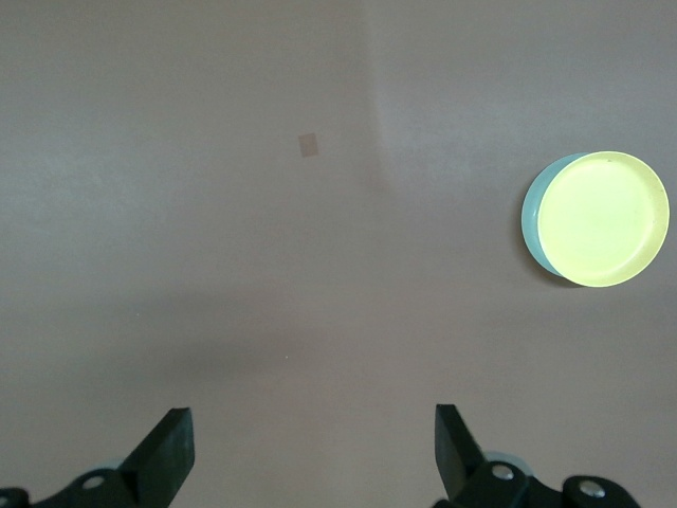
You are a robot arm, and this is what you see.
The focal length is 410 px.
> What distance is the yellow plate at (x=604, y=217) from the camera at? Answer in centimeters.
57.4
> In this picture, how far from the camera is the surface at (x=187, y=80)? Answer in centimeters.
54.9
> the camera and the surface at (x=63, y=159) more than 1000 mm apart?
Nope
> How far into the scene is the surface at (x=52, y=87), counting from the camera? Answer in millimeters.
546
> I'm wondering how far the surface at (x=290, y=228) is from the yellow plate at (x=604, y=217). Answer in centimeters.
44.4
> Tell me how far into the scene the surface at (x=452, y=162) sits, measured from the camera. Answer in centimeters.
57.4
